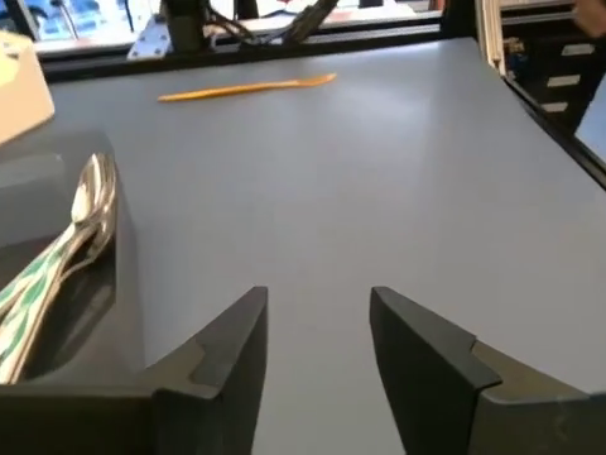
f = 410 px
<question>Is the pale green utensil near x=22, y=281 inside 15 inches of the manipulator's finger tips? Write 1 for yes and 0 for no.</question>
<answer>1</answer>
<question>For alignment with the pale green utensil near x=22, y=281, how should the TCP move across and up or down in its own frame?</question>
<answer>6.7 inches left; 2.3 inches down</answer>
